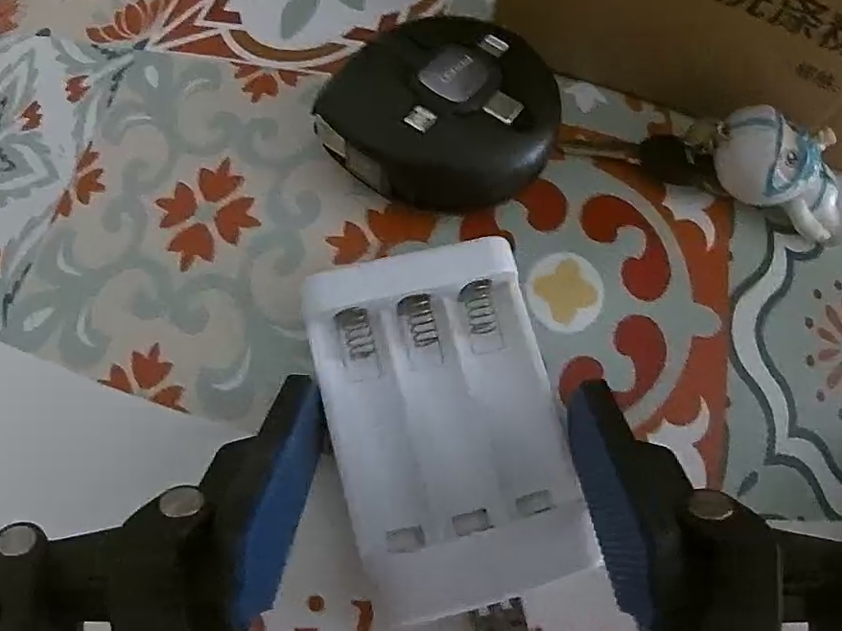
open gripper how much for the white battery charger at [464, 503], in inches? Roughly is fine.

2 in

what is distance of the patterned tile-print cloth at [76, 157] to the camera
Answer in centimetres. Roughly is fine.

15 cm

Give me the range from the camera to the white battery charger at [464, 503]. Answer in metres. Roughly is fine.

0.11 m

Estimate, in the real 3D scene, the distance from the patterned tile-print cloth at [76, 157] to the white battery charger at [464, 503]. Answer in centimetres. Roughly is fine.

14 cm

